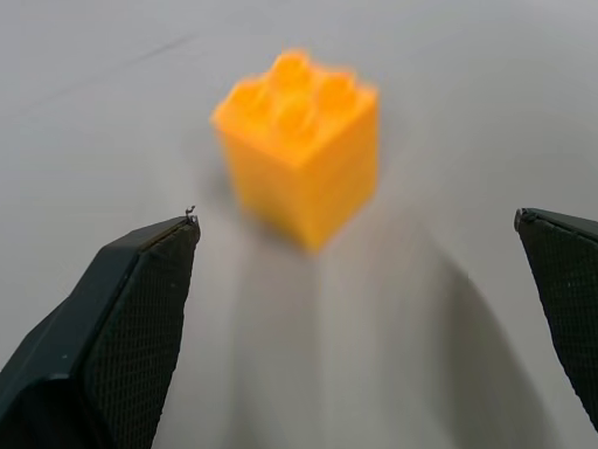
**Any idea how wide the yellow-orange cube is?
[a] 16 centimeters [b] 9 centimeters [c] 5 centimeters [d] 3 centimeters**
[c]

